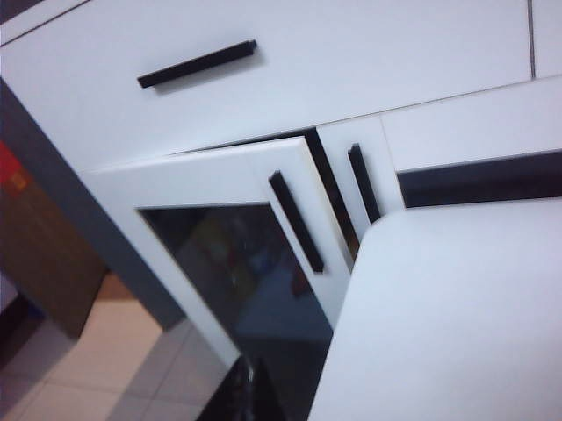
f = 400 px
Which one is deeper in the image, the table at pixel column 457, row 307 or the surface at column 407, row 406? The table at pixel column 457, row 307.
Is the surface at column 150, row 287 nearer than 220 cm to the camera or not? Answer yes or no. Yes.
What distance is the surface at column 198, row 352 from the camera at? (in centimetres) About 148.3 cm.
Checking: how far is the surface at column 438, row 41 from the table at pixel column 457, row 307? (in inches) About 8.5 in.
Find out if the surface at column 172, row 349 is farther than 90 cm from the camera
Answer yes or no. Yes.
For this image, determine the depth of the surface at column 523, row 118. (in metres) About 0.346 m.
